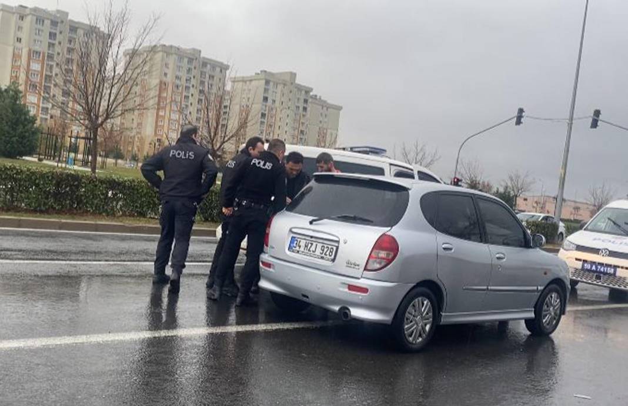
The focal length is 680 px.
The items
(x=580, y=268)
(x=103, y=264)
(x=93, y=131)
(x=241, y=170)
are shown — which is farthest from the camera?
(x=93, y=131)

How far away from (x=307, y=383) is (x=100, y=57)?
72.3ft

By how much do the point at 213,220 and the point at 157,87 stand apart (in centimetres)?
5167

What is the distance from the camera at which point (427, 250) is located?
6195 millimetres

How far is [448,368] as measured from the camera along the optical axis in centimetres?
593

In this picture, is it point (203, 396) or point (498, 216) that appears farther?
point (498, 216)

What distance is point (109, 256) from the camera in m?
9.94

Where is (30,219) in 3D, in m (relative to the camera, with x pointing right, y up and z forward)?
(-5.32, -0.30, 12.70)

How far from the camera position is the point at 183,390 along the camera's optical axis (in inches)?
177

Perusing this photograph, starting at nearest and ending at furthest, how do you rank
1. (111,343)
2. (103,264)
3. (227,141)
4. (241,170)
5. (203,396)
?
(203,396) → (111,343) → (241,170) → (103,264) → (227,141)

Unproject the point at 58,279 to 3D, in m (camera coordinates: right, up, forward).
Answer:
(-2.92, -0.87, 7.71)

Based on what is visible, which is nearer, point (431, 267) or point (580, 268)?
point (431, 267)

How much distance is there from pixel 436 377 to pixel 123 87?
77.1 feet

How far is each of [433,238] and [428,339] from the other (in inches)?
37.7

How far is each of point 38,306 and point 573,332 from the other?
6.15m

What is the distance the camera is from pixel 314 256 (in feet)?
20.9

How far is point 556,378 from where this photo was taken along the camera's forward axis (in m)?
6.05

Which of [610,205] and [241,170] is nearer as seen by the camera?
[241,170]

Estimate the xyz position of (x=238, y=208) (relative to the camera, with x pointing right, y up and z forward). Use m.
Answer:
(-0.81, -0.06, 7.21)

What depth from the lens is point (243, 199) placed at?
7.20 metres

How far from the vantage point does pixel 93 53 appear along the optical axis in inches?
1033

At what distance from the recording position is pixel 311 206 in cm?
684

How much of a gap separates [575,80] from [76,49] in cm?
2097
